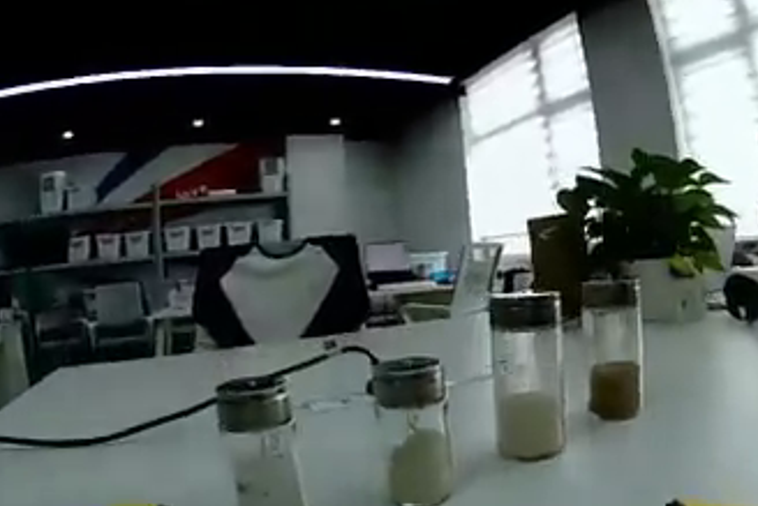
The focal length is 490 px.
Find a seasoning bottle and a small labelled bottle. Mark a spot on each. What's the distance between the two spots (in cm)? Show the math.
Seasoning bottle: at (523, 317), depth ≈ 33.4 cm
Small labelled bottle: at (410, 387), depth ≈ 28.2 cm
Gap in the image plane ≈ 8.7 cm
Depth gap = 33.4 − 28.2 = 5.2 cm
Total distance = √(gap in the image plane² + depth gap²) = √(8.7² + 5.2²) = 10.1 cm
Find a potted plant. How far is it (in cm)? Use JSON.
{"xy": [650, 220], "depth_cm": 92.1}
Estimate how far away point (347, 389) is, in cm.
60.0
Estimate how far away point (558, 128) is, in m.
3.336
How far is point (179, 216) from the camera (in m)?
4.568
